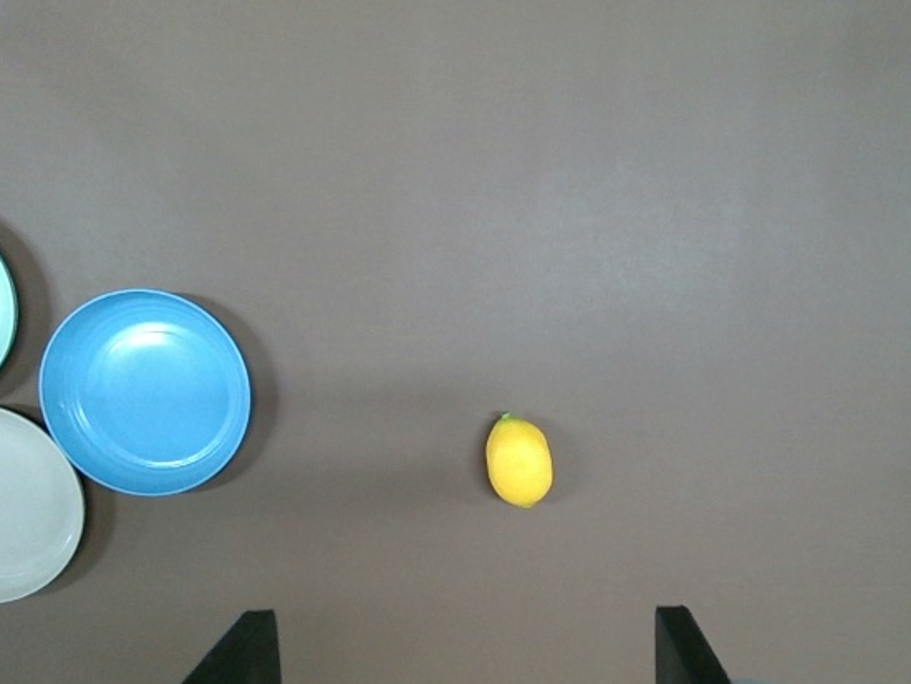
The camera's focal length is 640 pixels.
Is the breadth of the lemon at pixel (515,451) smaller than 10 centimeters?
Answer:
yes
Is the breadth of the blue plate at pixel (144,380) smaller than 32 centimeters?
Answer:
yes
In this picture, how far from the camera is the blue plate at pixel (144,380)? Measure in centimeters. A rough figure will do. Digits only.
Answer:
62
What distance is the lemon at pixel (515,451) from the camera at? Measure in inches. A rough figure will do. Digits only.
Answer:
23
